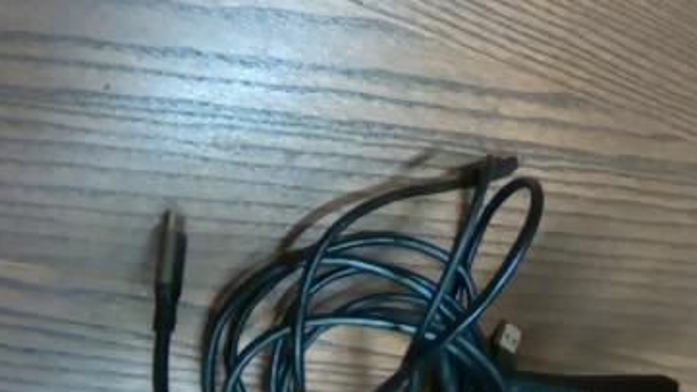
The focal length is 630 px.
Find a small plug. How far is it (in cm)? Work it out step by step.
Location: (168, 271)
Edges: (163, 331), (175, 214)
Apparent size = sqrt((175 - 163)^2 + (331 - 214)^2) = 118 px
Actual size: about 4.4 cm
Distance = focal length * actual size / apparent size = 630 * 4.4 / 118 = 23.5 cm
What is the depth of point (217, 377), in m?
0.247
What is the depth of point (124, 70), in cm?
21.2
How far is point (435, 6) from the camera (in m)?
0.259
